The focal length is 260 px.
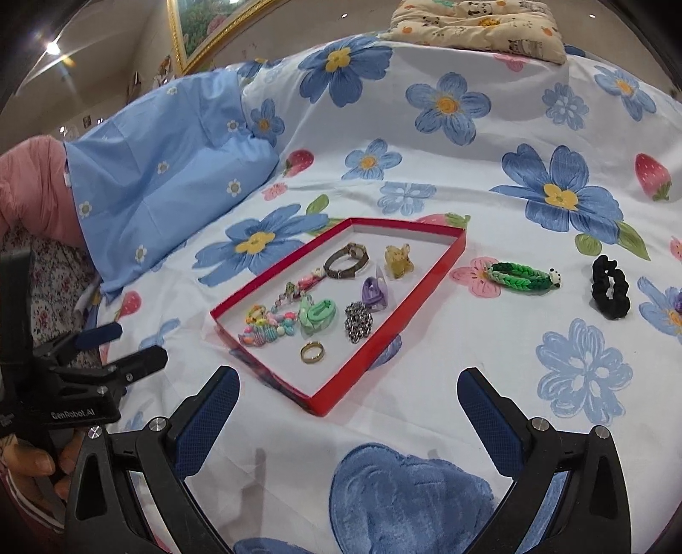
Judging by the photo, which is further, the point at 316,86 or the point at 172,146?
the point at 172,146

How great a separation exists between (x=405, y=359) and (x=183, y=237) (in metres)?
0.63

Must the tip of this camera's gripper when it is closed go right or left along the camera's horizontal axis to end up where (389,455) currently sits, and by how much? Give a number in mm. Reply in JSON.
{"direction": "right", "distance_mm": 23}

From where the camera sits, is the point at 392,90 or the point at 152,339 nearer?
the point at 152,339

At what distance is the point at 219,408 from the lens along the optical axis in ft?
0.28

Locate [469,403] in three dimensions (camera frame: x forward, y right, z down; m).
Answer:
(0.092, 0.050, 0.045)

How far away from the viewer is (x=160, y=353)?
147mm

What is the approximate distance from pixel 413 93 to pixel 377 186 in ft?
0.79

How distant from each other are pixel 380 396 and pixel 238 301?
9.16 inches

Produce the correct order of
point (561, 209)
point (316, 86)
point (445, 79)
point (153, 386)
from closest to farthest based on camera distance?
point (153, 386), point (561, 209), point (445, 79), point (316, 86)

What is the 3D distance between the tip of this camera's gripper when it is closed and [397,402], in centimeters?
7.7

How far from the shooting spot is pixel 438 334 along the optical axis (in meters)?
0.23

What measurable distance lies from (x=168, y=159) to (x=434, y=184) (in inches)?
31.46

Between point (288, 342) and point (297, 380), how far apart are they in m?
0.05

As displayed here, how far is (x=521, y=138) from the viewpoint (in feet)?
1.22

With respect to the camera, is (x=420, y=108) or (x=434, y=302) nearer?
(x=434, y=302)

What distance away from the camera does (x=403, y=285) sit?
0.30m

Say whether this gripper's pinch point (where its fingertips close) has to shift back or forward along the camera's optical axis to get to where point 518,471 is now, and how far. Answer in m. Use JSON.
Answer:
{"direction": "back", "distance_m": 0.075}

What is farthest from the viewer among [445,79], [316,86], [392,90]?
[316,86]

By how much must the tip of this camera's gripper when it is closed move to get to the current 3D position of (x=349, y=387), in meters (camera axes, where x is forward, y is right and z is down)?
(0.070, 0.002, 0.038)

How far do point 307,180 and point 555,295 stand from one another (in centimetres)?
59.6

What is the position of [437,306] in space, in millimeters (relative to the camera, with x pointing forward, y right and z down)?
(255, 93, 14)

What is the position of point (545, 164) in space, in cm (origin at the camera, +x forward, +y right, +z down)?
(36.7, 40.1, -25.8)

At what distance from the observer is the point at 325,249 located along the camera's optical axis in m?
0.41

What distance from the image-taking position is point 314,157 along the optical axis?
0.65 meters

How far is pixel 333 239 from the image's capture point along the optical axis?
16.74 inches

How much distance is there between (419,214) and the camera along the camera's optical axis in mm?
426
